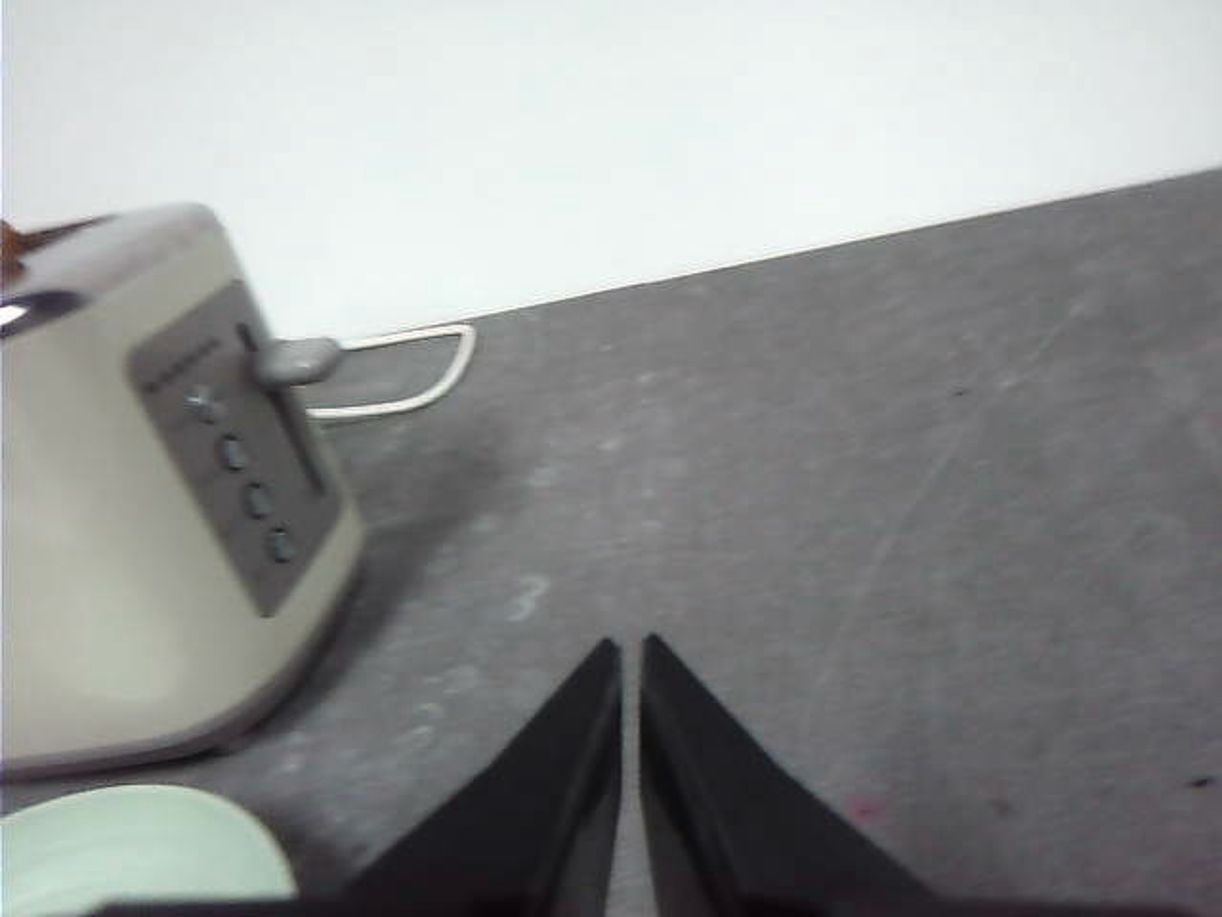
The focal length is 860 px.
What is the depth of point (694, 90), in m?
0.641
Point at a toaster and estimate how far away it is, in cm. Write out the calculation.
Position in the image: (184, 535)
Endpoints: (181, 205), (181, 753)
Size in pixels = 753 - 205 = 548 px
Actual size ~ 20.5 cm
Depth = focal length * actual size / size in pixels = 860 * 20.5 / 548 = 32.2 cm
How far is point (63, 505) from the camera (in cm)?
26.9
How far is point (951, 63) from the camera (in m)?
0.624
